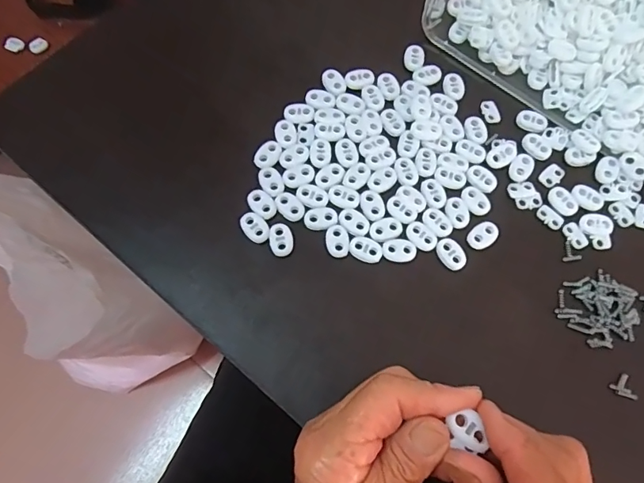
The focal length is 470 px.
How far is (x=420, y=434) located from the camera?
206 millimetres

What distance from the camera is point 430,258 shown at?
308 mm

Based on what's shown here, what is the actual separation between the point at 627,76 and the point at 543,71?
0.058 m

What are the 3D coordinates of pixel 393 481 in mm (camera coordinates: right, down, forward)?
(31, 105, 202)

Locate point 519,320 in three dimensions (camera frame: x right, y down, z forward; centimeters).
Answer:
(12.9, 5.1, 29.9)

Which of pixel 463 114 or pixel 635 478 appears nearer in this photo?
pixel 635 478

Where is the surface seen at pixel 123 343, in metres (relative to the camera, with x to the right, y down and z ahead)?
(-0.218, 0.112, 0.521)

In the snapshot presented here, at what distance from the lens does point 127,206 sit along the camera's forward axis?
32.1 cm

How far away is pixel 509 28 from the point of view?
0.342 meters

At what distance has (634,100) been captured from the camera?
1.052 ft

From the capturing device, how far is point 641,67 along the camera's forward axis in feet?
1.077

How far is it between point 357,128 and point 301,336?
15.4 cm

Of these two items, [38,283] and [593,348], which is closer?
[593,348]

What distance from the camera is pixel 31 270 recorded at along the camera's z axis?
44.9cm

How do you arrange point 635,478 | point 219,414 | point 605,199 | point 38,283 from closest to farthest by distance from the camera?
point 635,478
point 605,199
point 38,283
point 219,414

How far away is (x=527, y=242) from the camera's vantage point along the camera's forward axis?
313 mm

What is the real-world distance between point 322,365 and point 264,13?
292mm

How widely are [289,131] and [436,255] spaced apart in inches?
5.38

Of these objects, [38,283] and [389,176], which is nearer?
[389,176]

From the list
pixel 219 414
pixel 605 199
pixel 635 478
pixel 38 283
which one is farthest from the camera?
pixel 219 414

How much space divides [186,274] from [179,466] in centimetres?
29.7

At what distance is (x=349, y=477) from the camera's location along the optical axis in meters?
0.197

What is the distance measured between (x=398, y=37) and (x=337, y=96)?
0.255 ft
